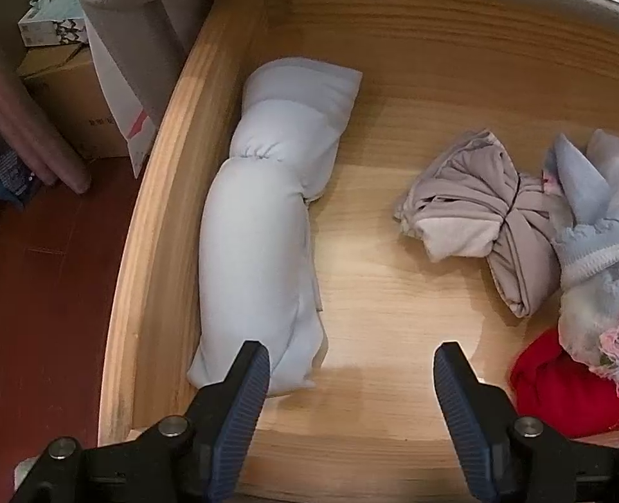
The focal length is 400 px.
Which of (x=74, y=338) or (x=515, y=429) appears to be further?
(x=74, y=338)

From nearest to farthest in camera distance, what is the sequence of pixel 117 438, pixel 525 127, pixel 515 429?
pixel 515 429 < pixel 117 438 < pixel 525 127

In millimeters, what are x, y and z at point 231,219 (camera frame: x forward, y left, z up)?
(169, 34, 14)

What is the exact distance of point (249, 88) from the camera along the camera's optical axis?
20.3 cm

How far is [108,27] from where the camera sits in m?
0.143

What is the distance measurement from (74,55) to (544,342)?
61.7 cm

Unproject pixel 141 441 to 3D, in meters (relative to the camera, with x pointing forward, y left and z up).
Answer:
(0.072, 0.037, -0.040)

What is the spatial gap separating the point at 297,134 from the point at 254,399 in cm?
12.4

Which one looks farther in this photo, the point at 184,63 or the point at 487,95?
the point at 487,95

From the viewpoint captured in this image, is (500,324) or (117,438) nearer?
(117,438)

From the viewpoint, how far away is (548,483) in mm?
53

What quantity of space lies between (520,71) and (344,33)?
14.0cm

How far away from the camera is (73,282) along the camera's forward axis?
0.575 m

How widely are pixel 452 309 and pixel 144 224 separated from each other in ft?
0.516

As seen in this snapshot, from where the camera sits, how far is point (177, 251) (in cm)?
16.8

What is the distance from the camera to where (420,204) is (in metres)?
0.180

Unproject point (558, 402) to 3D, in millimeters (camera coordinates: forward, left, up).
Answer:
(143, -110, -69)

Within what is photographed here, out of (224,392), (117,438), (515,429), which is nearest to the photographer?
(515,429)

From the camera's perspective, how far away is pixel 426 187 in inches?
7.24

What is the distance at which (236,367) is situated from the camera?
0.102m

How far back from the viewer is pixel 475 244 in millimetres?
176

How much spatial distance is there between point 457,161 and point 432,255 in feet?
0.177
